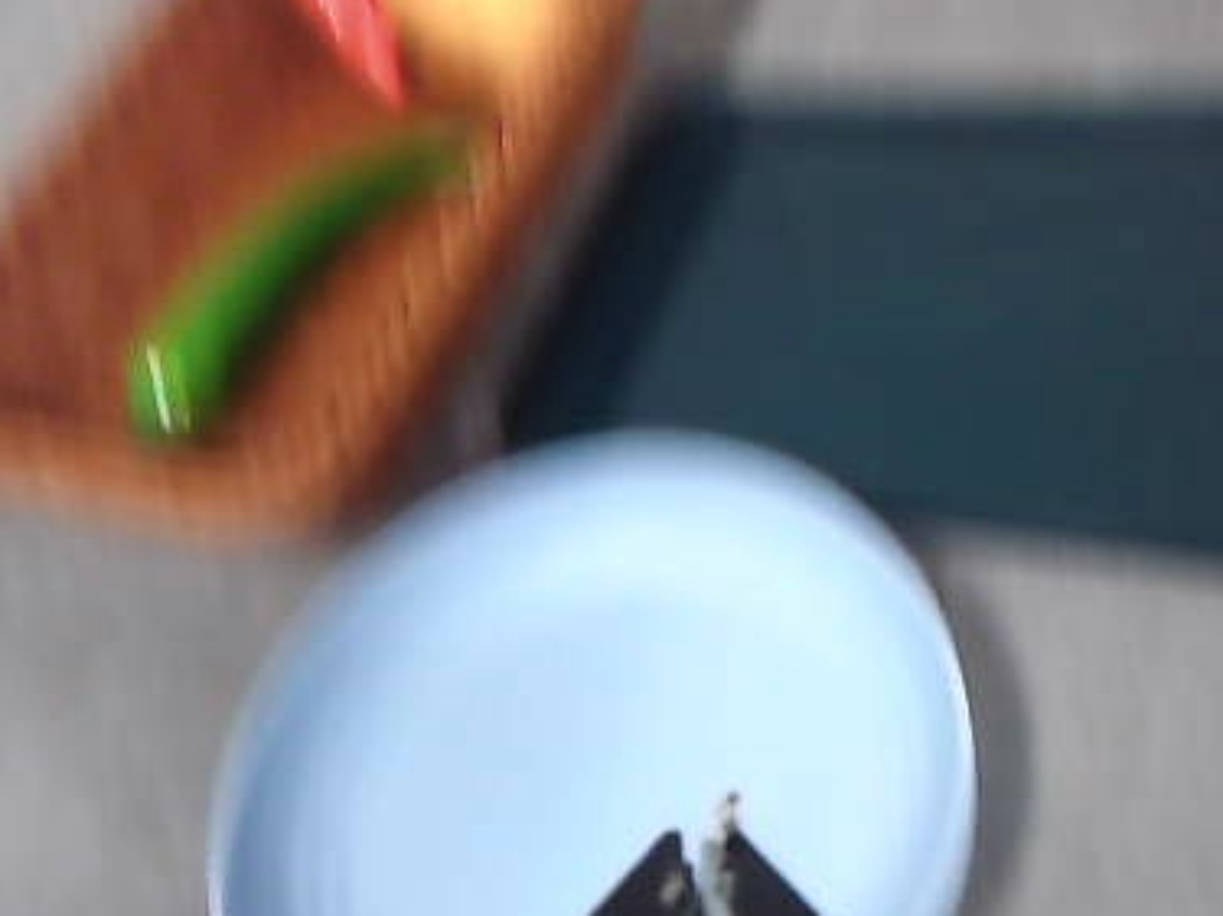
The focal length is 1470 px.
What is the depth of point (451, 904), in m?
0.384
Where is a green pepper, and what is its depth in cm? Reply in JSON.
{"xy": [194, 353], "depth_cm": 46.2}
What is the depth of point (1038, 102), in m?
0.459
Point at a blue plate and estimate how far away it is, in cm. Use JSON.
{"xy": [621, 630], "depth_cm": 41.1}
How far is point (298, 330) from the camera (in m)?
0.490
